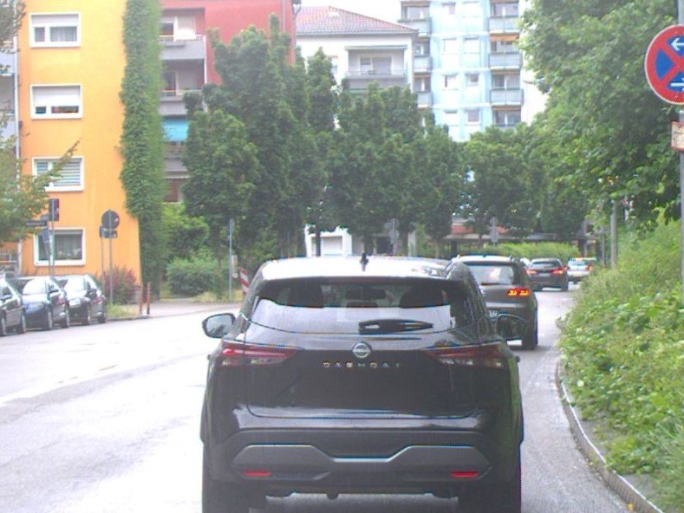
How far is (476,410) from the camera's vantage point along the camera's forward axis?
15.8m

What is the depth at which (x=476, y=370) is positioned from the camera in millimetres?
15806

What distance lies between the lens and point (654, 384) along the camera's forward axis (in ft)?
73.8

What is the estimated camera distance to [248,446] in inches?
622

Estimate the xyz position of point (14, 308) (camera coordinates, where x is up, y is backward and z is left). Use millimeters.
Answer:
(-1238, -70570, 7783)

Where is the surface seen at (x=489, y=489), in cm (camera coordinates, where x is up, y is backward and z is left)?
(-123, -1580, -79)

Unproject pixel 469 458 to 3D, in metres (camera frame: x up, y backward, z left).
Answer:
(-1.07, -15.70, -0.68)

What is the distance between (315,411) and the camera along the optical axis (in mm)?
15774

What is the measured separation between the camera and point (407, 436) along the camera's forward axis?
1576 cm

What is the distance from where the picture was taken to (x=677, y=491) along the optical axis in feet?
56.2

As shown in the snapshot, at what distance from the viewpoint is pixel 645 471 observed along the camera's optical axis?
2055cm

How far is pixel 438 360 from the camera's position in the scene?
51.7 feet
